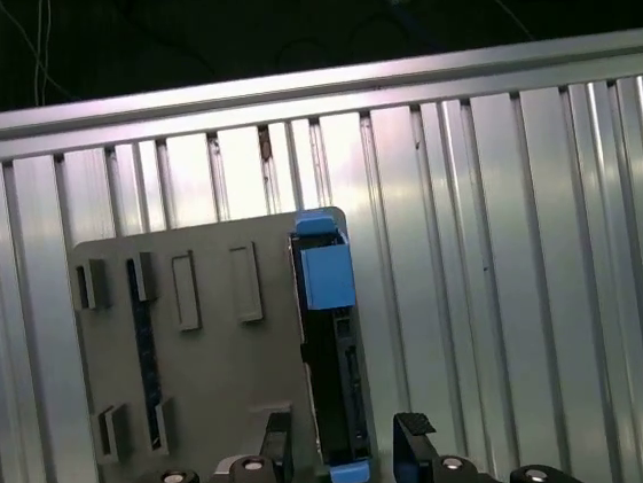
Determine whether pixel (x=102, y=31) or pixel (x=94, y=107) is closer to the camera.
Pixel (x=94, y=107) is the nearer one.
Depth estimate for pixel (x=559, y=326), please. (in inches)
It's 14.0 inches away.
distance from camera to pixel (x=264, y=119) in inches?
The camera is 14.0 inches from pixel (x=264, y=119).
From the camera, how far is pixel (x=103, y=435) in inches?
The depth is 12.3 inches.
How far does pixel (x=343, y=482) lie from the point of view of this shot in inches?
Its depth is about 7.2 inches.
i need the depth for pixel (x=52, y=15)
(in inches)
I'd say 46.8 inches.
